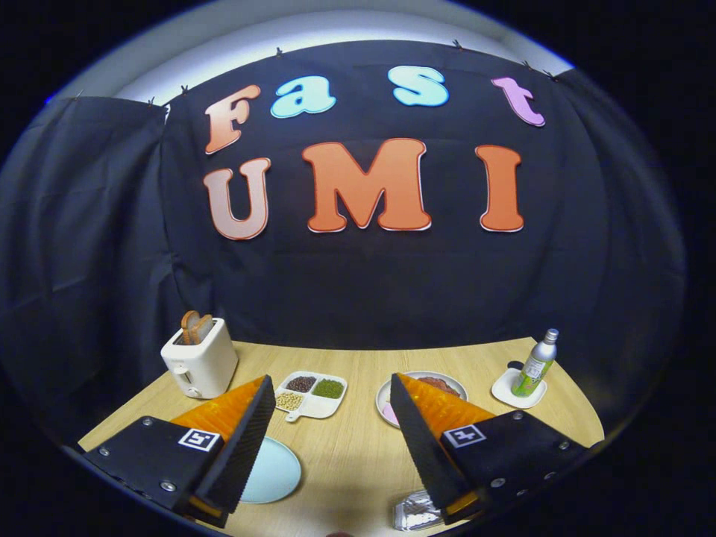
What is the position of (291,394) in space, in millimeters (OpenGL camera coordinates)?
(-145, -328, -469)

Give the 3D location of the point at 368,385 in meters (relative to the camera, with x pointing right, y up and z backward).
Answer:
(0.031, -0.321, -0.527)

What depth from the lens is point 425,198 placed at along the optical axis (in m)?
0.64

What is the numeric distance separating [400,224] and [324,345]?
0.54 meters

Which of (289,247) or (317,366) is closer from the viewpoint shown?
(317,366)

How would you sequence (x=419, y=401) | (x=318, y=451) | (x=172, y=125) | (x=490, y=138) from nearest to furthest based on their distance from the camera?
(x=419, y=401)
(x=318, y=451)
(x=490, y=138)
(x=172, y=125)

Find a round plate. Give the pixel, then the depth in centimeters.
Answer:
[457, 385], 46.1 centimeters

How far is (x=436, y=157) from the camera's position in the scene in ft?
1.98

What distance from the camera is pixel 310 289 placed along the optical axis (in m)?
0.77

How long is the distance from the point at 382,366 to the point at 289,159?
73.6 centimetres

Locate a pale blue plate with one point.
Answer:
(272, 471)

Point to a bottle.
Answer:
(535,365)

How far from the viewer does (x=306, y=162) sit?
654mm

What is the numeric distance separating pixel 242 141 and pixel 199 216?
1.178ft

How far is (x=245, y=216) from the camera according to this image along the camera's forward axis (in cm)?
73.4

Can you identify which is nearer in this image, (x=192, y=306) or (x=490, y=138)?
(x=490, y=138)

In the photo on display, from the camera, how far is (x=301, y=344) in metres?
0.84

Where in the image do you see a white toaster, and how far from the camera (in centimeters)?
[201, 359], 39.6 centimeters

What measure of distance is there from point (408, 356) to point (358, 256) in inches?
14.32

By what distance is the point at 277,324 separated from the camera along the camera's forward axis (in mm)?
834

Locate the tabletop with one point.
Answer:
(348,462)

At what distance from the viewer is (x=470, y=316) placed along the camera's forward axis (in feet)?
2.38
